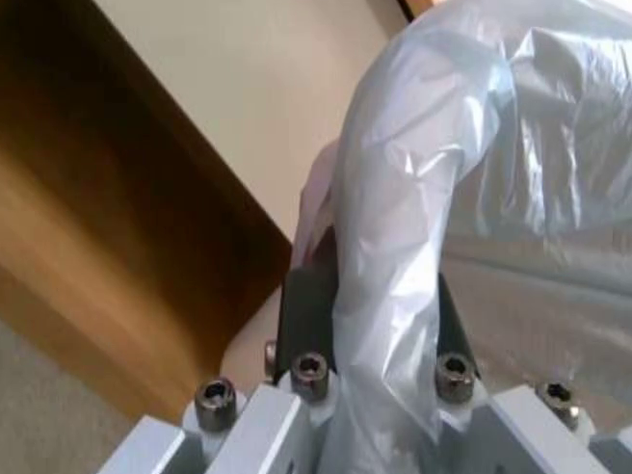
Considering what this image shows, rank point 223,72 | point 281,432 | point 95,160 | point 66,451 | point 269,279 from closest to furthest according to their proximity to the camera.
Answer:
point 281,432 → point 223,72 → point 66,451 → point 95,160 → point 269,279

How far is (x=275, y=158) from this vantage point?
339 millimetres

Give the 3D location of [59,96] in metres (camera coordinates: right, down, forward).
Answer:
(-0.284, -0.116, 0.521)

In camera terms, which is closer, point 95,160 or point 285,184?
point 285,184

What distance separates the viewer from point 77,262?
1.514ft

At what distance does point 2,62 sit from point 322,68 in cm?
37.0

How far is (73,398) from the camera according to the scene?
0.471 m

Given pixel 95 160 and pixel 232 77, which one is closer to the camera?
pixel 232 77

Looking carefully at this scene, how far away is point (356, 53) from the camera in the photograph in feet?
0.976

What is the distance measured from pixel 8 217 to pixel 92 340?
4.37 inches

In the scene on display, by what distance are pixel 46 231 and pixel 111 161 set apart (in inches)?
4.87

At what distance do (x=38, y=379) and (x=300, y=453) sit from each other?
455 mm

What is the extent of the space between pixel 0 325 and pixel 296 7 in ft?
1.200

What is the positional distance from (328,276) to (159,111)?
0.584m

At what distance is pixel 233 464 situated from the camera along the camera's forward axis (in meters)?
0.074

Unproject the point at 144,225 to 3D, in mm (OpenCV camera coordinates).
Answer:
(-202, -10, 557)

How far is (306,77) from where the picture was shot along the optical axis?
0.308m

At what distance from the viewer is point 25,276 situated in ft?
1.350

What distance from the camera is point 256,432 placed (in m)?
0.080

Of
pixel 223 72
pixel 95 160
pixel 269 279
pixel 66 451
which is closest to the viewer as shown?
pixel 223 72

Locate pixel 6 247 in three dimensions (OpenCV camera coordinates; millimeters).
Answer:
(-270, 7, 407)

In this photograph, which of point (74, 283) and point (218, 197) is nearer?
point (74, 283)

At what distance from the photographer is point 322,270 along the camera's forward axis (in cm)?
12.9
